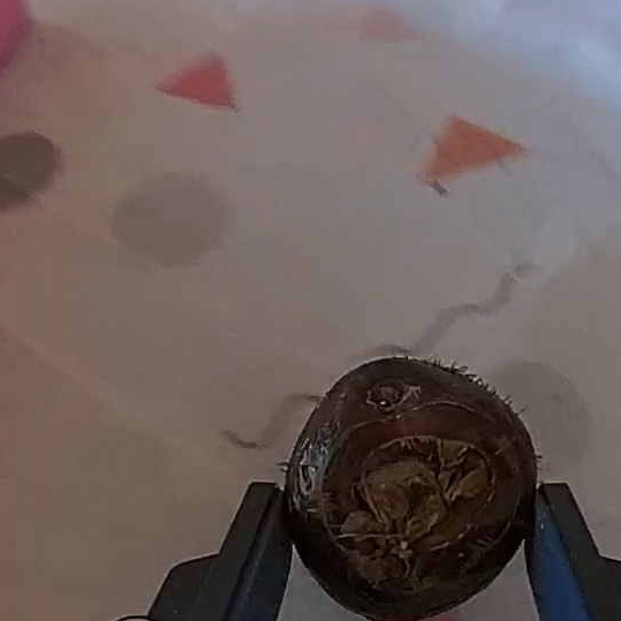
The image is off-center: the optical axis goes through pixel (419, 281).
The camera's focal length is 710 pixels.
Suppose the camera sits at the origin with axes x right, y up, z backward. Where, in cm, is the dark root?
[0.1, -3.0, -10.9]
